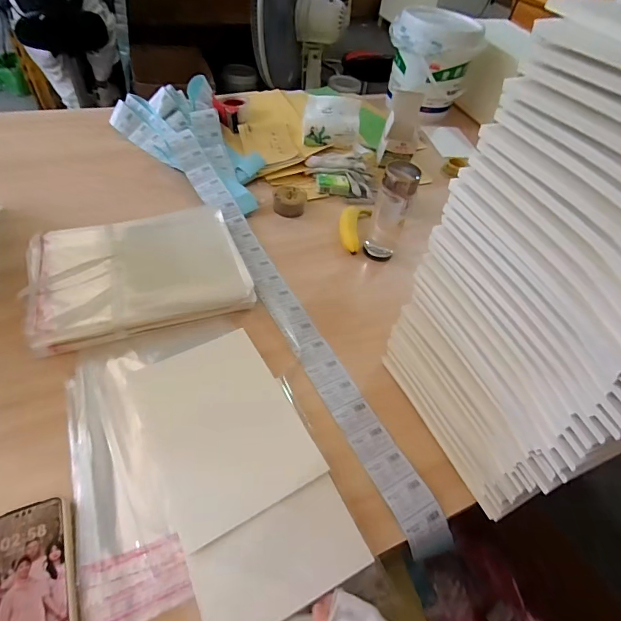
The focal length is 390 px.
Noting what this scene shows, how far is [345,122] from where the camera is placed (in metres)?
0.993

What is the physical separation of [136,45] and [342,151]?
2.081 metres

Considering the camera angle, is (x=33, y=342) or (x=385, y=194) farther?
(x=385, y=194)

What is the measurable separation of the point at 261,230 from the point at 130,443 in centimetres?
50.0

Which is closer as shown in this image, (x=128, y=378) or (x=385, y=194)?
(x=128, y=378)

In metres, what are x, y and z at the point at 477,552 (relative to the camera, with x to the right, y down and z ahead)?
(0.430, 0.624, 0.999)

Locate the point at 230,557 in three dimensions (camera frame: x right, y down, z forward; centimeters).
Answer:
(-8.9, 27.3, 42.9)

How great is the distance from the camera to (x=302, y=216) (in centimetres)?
85.1

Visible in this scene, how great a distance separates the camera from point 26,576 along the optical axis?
39.4 centimetres

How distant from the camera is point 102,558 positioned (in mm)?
417

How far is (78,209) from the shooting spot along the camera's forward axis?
0.786 m

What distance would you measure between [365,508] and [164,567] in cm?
23.8

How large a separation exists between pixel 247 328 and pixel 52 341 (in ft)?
0.912

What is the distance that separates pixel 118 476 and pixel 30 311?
292mm

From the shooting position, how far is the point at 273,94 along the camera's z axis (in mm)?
1150

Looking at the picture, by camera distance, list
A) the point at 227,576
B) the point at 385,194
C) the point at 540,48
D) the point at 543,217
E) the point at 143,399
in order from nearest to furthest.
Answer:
the point at 540,48 → the point at 543,217 → the point at 227,576 → the point at 143,399 → the point at 385,194

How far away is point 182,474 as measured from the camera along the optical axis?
1.560ft

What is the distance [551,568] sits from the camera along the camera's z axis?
0.887 meters

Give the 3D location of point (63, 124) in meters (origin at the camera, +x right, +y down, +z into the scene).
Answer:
(-0.583, -0.439, 0.916)

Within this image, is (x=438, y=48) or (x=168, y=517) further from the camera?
(x=438, y=48)

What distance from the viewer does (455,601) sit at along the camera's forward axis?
0.915 metres

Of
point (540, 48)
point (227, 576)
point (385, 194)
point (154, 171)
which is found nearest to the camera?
point (540, 48)

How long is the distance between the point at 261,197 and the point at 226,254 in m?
0.268
